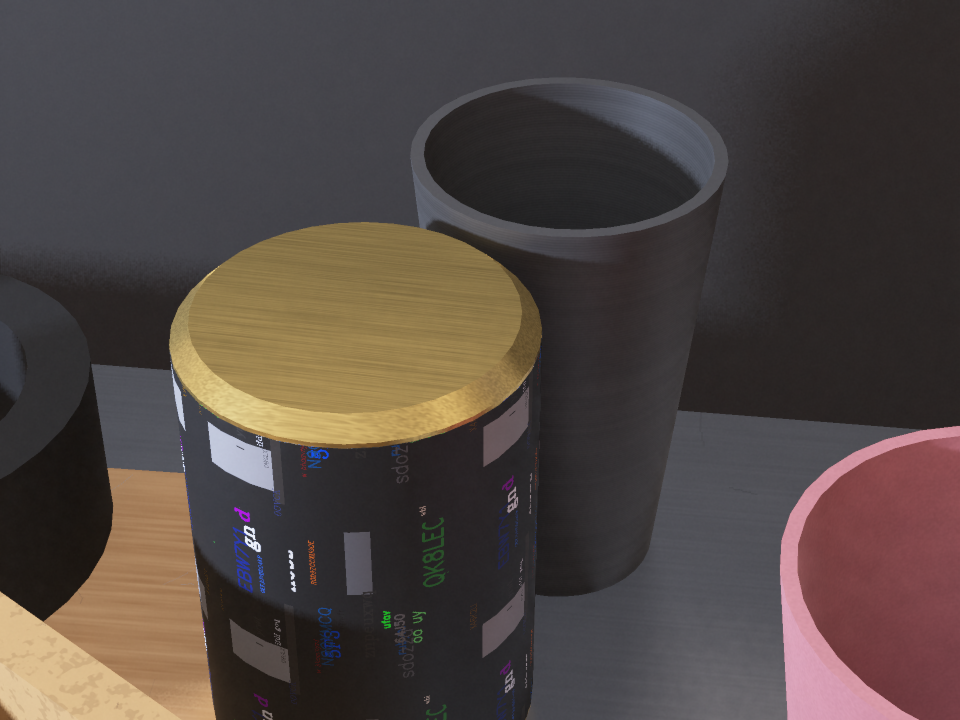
depth from camera for the can at (x=362, y=476)
A rough figure will do. Answer in a sentence.
From the lens, the can at (x=362, y=476) is about 34cm away.
What's the camera depth reading for point (x=363, y=563)? A rough figure will do. Answer in a sentence.
Point (x=363, y=563) appears at a camera distance of 35cm.
Which is nearer in depth, point (x=295, y=40) or the cup at (x=587, y=285)? Answer in a sentence.
Between point (x=295, y=40) and the cup at (x=587, y=285), the one more in the foreground is the cup at (x=587, y=285).
I'm checking: point (x=600, y=143) further than 100cm from the camera?
no
Camera-to-point (x=664, y=163) range? A rough figure will do. Answer in a sentence.
Looking through the camera, point (x=664, y=163) is about 43cm away.
Would point (x=766, y=357) be more than 100cm from the camera in this shot?
no
